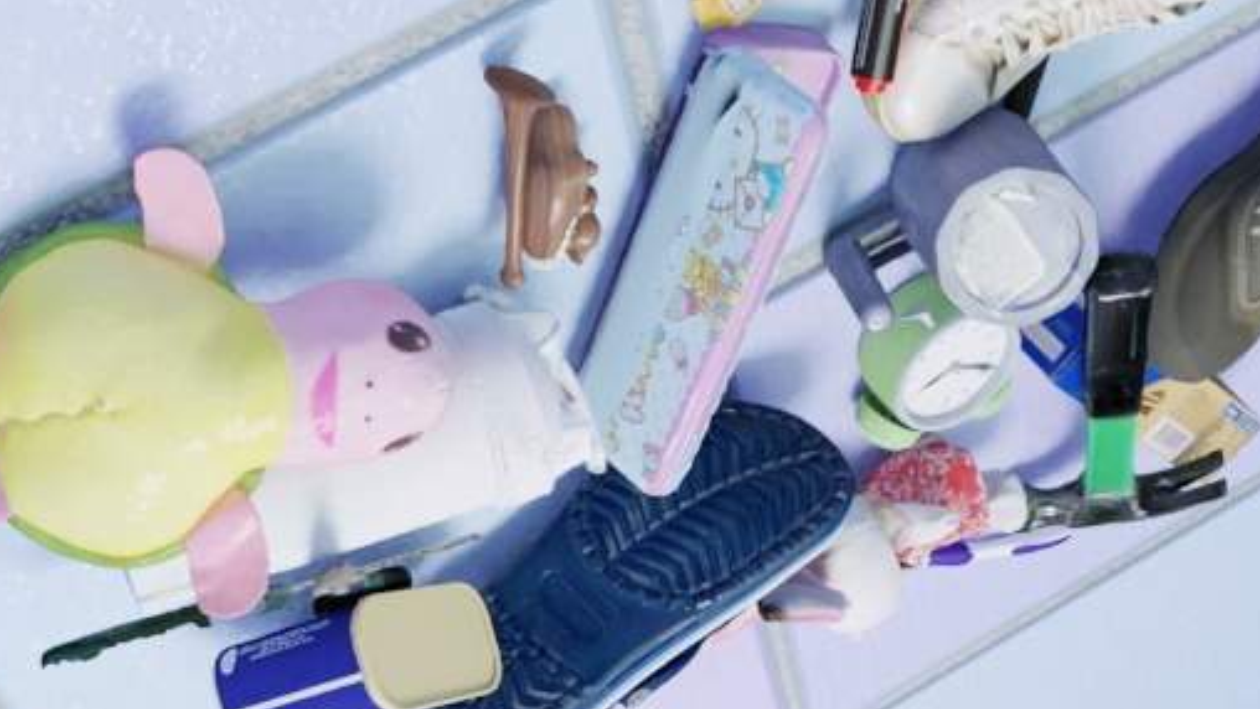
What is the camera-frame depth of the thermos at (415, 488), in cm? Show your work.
Opposite edges: (133, 595), (565, 355)
Actual span across the line of sight ≈ 22.2 cm
Span in the image = √((565 − 133)² + (595 − 355)²) = 494 px
Focal length ≈ 2280 px
Depth = focal length × actual span / span in the image = 2280 × 22.2 / 494 = 102.5 cm
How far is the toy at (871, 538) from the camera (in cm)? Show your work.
Opposite edges: (744, 617), (977, 463)
Actual span across the line of sight ≈ 15.6 cm
Span in the image = √((977 − 744)² + (617 − 463)²) = 279 px
Depth = focal length × actual span / span in the image = 2280 × 15.6 / 279 = 127.5 cm
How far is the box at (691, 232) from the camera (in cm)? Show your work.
Opposite edges: (792, 27), (620, 474)
Actual span across the line of sight ≈ 22.3 cm
Span in the image = √((792 − 620)² + (474 − 27)²) = 479 px
Depth = focal length × actual span / span in the image = 2280 × 22.3 / 479 = 106.1 cm
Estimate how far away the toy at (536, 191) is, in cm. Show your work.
Opposite edges: (498, 65), (515, 291)
Actual span across the line of sight ≈ 9.9 cm
Span in the image = √((515 − 498)² + (291 − 65)²) = 227 px
Depth = focal length × actual span / span in the image = 2280 × 9.9 / 227 = 99.4 cm
